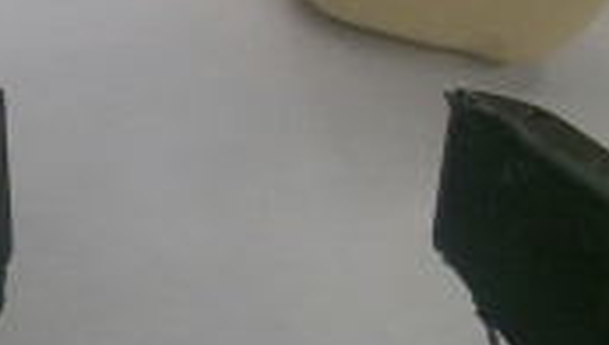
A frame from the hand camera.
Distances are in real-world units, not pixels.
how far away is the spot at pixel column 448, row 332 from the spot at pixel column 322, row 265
About 30 mm.

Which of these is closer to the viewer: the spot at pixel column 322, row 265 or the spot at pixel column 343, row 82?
The spot at pixel column 322, row 265.

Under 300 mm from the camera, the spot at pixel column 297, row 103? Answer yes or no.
Yes.

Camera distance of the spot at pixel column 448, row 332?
About 173 mm.

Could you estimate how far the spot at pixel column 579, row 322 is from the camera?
About 83 mm.

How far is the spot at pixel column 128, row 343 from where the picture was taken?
About 147 mm.

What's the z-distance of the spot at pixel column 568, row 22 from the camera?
About 208 mm.

